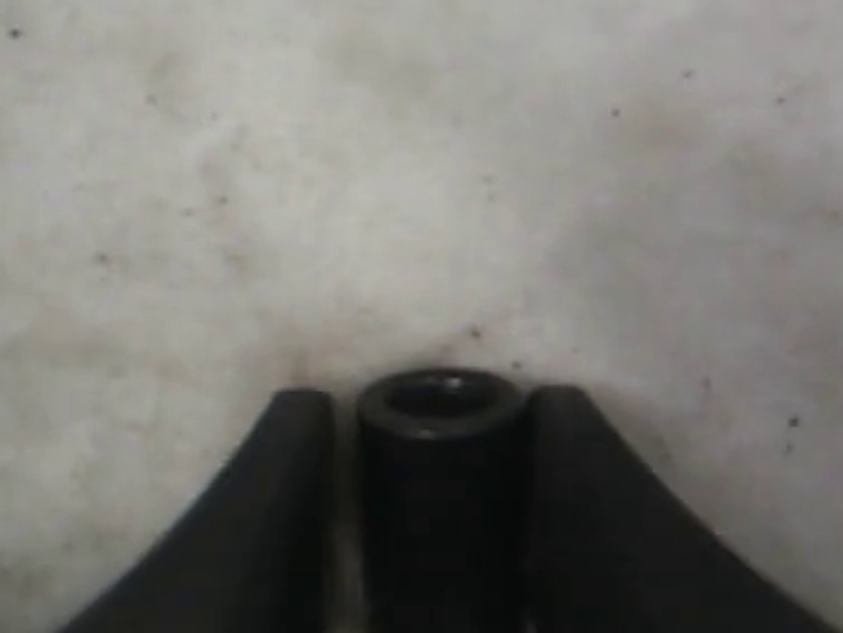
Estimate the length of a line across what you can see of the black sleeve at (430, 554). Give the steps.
Real size ≈ 1.7 cm
Opposite edges: (360, 553), (524, 557)
Apparent size = sqrt((524 - 360)^2 + (557 - 553)^2) = 164 px
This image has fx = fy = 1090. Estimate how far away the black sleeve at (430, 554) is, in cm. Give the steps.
Distance from the camera = focal length * real size / apparent size = 1090 * 1.7 / 164 = 11.3 cm
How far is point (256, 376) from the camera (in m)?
0.125
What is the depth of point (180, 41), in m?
0.120
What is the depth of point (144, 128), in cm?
12.2
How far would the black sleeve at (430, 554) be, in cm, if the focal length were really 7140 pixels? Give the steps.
Distance from the camera = focal length * real size / apparent size = 7140 * 1.7 / 164 = 74.0 cm
